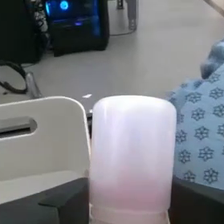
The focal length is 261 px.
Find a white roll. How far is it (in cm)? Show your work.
Location: (132, 172)
Edge pixels: (89, 180), (171, 185)
Size in pixels = √((171 - 89)² + (185 - 180)²) = 82 px
True size ≈ 3.0 cm
Depth = focal length · true size / size in pixels = 261 · 3.0 / 82 = 9.5 cm
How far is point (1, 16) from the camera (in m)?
1.712
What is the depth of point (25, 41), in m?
1.836
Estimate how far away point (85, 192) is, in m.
0.090
